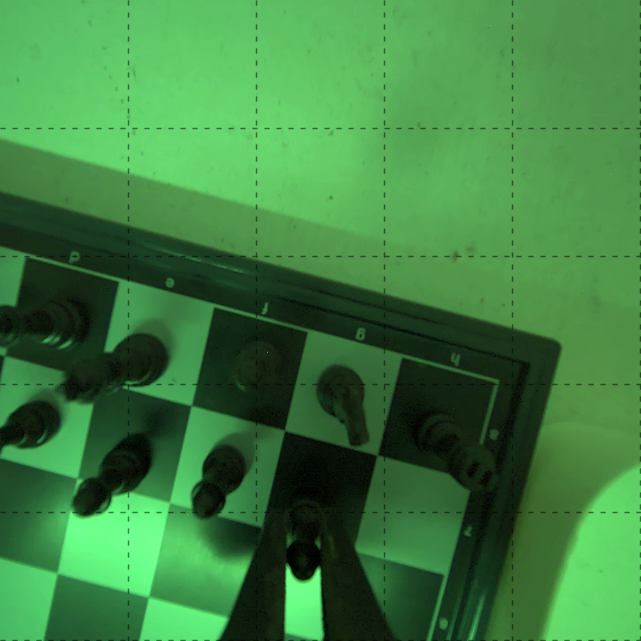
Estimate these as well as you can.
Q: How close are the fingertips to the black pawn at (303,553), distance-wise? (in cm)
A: 0.9
